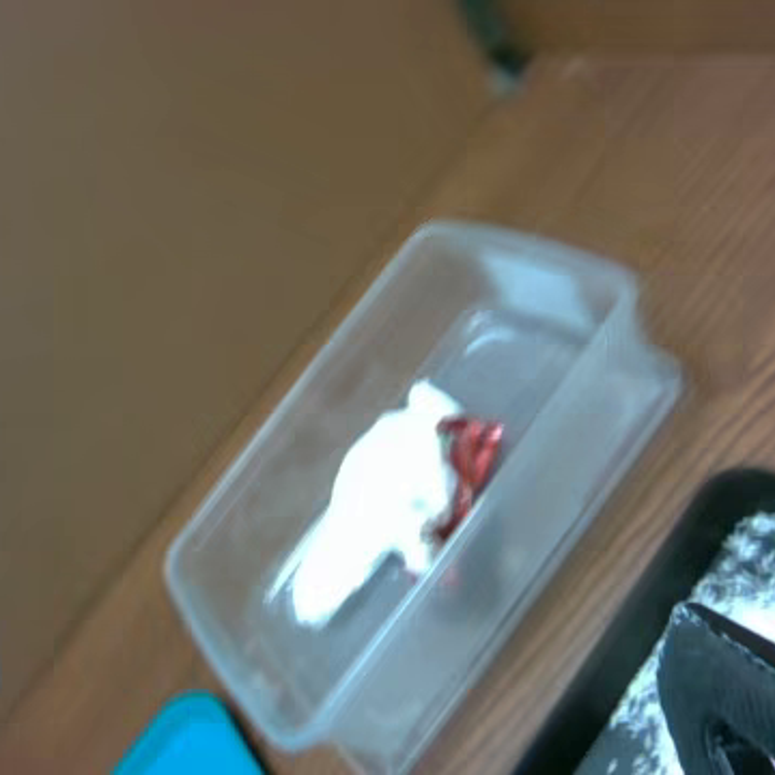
[INFO] the black tray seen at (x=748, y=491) approach-axis distance ahead of gripper: 235mm
[INFO] fingertip-to-black tray lateral offset: right: 219mm
